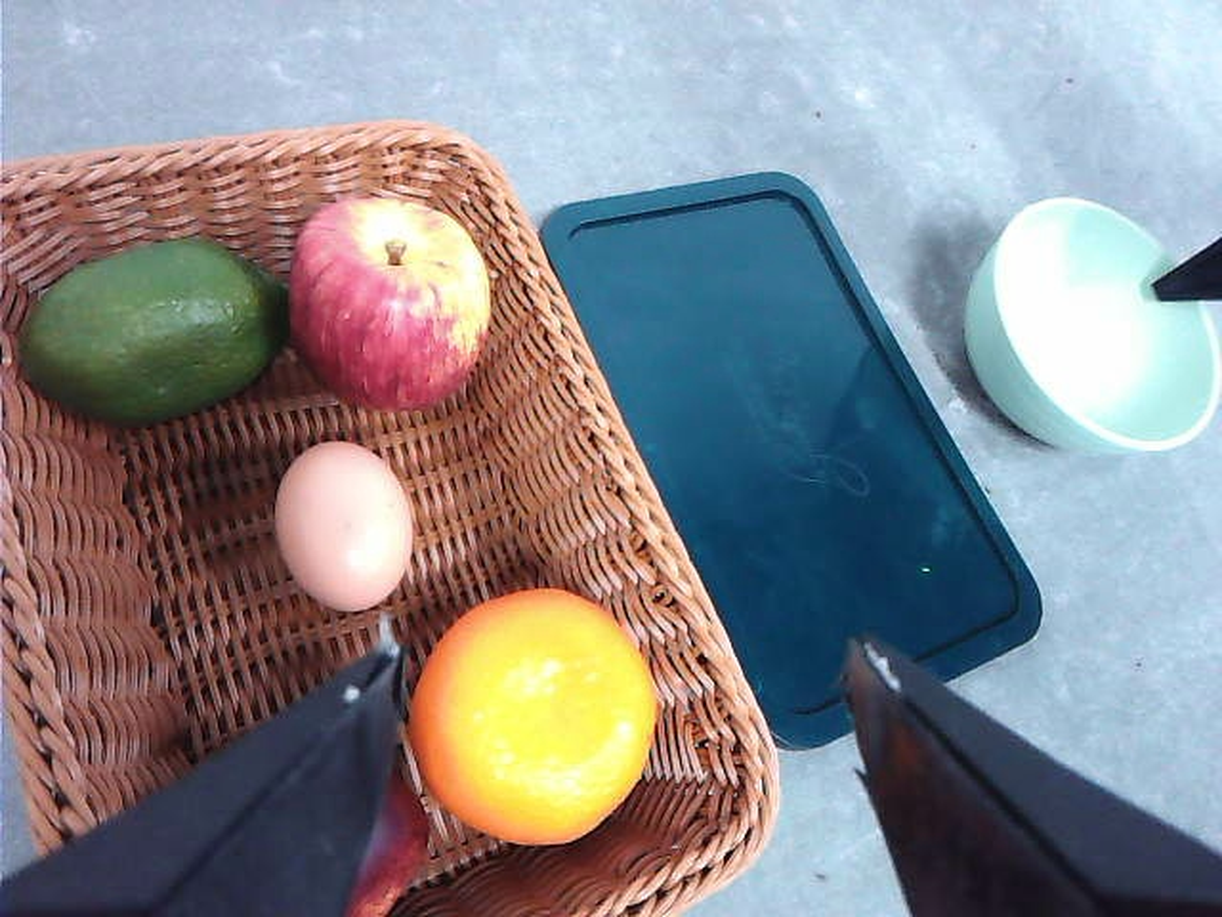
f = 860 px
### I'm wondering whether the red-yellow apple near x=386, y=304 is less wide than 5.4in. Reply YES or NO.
YES

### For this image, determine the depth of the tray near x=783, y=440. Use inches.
The tray near x=783, y=440 sits about 16.2in away.

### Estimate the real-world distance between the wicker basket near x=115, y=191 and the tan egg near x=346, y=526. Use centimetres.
Best guess: 14.4cm.

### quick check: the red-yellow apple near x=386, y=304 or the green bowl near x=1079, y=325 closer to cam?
Closer: the red-yellow apple

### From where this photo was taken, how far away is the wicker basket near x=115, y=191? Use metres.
I'd estimate 0.302m.

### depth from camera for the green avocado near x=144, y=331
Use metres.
Looks like 0.279m.

